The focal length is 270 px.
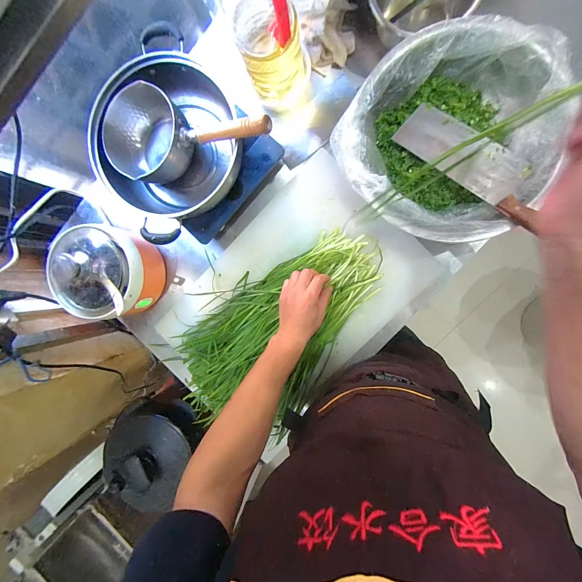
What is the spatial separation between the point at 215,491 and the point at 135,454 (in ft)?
1.576

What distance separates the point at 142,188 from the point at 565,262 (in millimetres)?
650

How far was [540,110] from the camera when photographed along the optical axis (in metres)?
0.208

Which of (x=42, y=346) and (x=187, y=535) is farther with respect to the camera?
(x=42, y=346)

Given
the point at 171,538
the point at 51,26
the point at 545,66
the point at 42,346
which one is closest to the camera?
the point at 51,26

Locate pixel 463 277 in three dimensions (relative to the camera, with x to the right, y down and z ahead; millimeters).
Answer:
(739, -59, 1148)

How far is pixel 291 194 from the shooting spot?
57.3cm

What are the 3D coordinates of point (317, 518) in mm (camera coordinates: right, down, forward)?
(23, 198, 234)

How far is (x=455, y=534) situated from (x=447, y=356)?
1.158 meters

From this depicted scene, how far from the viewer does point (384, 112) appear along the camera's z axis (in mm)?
514

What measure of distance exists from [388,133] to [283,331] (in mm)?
415

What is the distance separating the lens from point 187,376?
24.59 inches

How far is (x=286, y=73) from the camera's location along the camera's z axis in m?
0.518

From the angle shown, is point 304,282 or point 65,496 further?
point 65,496

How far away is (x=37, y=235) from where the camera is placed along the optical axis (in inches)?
26.86

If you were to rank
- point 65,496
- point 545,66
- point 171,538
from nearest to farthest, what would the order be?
point 171,538 → point 545,66 → point 65,496

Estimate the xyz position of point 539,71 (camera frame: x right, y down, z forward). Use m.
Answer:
(0.386, -0.340, 0.419)

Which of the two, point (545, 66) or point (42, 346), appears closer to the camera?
point (545, 66)

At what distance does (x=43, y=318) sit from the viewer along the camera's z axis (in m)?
0.566

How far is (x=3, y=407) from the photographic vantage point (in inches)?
17.26

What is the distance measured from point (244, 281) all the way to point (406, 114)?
44.6 centimetres

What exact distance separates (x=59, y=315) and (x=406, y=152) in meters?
0.774

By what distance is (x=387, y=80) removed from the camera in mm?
459
